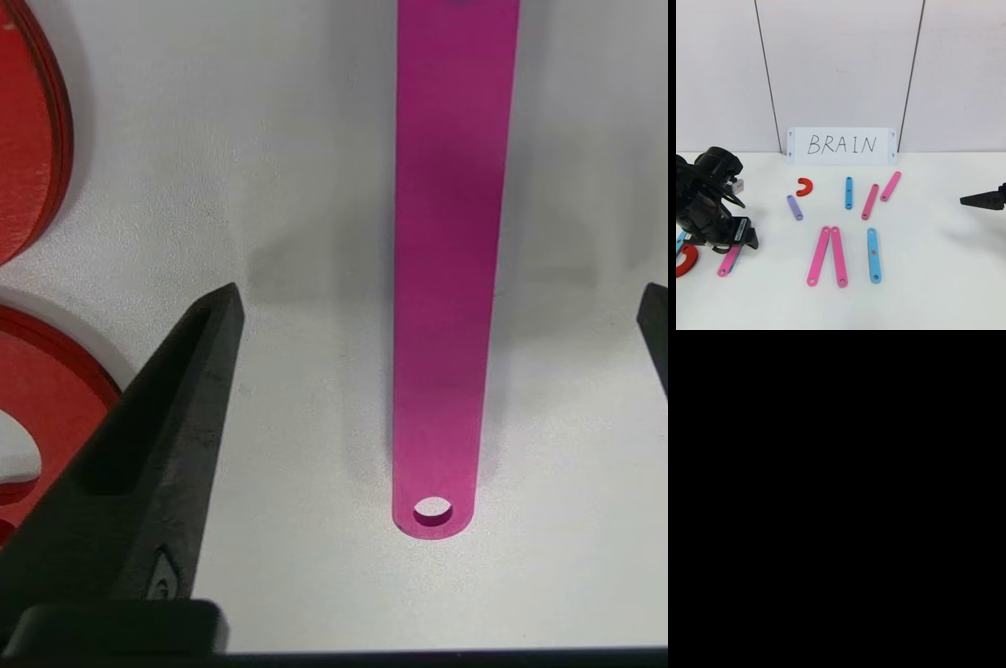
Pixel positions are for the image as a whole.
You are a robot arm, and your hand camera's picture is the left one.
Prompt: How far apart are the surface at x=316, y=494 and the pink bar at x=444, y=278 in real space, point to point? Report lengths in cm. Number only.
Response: 7.2

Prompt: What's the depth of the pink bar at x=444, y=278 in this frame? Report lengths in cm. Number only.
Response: 11.8

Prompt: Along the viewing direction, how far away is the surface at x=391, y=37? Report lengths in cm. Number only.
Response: 10.8

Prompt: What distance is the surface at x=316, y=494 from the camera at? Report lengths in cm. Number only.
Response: 15.9

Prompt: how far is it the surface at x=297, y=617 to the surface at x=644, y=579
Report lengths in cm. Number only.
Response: 10.3

